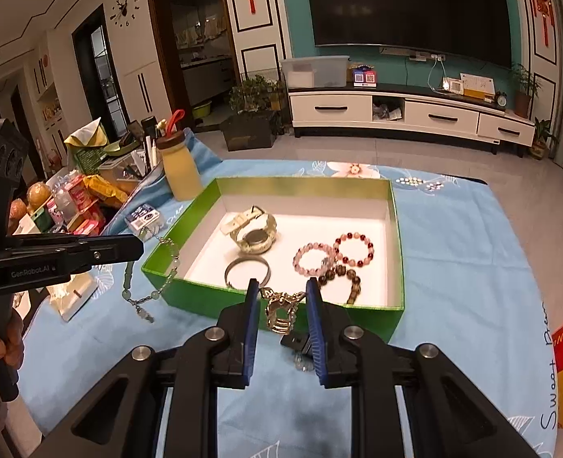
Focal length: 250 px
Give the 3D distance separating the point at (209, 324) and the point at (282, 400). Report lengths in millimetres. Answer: 123mm
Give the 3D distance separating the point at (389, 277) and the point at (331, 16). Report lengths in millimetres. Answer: 1966mm
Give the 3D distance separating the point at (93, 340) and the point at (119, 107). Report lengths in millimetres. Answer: 4020mm
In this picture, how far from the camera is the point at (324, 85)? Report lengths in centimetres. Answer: 154.8cm
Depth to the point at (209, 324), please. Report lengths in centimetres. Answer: 27.0cm
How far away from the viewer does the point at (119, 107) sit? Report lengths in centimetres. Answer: 291.0cm
